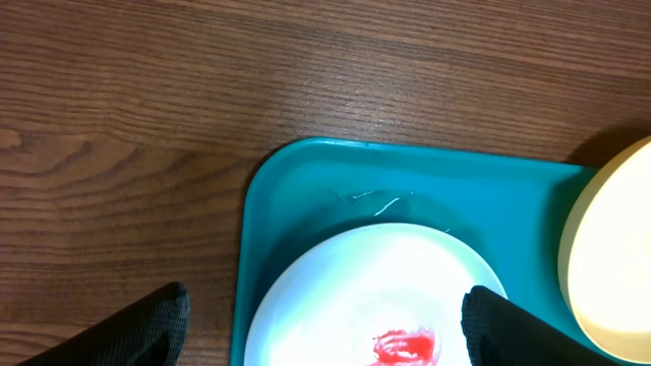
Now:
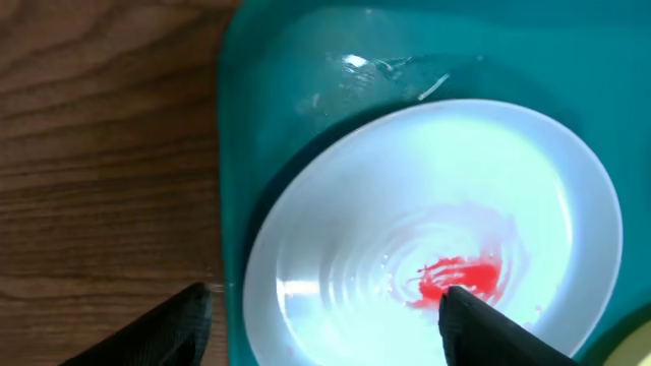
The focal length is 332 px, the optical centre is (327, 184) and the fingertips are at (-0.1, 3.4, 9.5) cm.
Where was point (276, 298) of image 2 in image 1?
[268, 351]
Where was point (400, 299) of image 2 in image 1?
[358, 361]
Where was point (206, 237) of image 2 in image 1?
[222, 304]
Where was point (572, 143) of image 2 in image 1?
[473, 257]
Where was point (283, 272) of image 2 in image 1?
[274, 331]
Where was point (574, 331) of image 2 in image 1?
out of view
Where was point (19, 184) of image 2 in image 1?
[103, 259]
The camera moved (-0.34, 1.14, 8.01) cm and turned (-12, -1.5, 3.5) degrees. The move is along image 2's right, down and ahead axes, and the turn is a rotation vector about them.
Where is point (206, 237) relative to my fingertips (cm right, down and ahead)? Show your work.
Same point in image 1: (222, 304)
Lens distortion: small
Corrected for the turn = (222, 304) rotated by (12, 1.5, -3.5) degrees = (242, 235)
Disparity in x = 242 - 206 = 36 px
Pixels from centre = 242 - 327 = -85 px
Depth = (focal length * move right - pixels from centre * move ahead) / disparity = (332 * (-0.34) - (-85) * 8.01) / 36 = (-112.88 - (-680.85)) / 36 = 567.97 / 36 = 15.8 cm
Right of the camera = (x - centre x) * depth / focal length = (206 - 327) * 15.8 / 332 = -5.8 cm
Down from the camera = (y - centre y) * depth / focal length = (237 - 184) * 15.8 / 332 = 2.5 cm
Offset = (right, down, depth) - fingertips = (-5.8, 2.5, 15.8) - (-0.1, 3.4, 9.5) = (-5.7, -0.9, 6.3) cm
Between the fingers? no
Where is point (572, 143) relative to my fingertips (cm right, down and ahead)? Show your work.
Same point in image 1: (473, 257)
Lens distortion: small
Corrected for the turn = (473, 257) rotated by (12, 1.5, -3.5) degrees = (482, 178)
Disparity in x = 482 - 572 = -90 px
Pixels from centre = 482 - 327 = 155 px
Depth = (focal length * move right - pixels from centre * move ahead) / disparity = (332 * (-0.34) - 155 * 8.01) / (-90) = (-112.88 - 1241.55) / (-90) = -1354.43 / (-90) = 15.0 cm
Right of the camera = (x - centre x) * depth / focal length = (572 - 327) * 15.0 / 332 = 11.1 cm
Down from the camera = (y - centre y) * depth / focal length = (143 - 184) * 15.0 / 332 = -1.9 cm
Offset = (right, down, depth) - fingertips = (11.1, -1.9, 15.0) - (-0.1, 3.4, 9.5) = (11.2, -5.3, 5.5) cm
Between the fingers? no
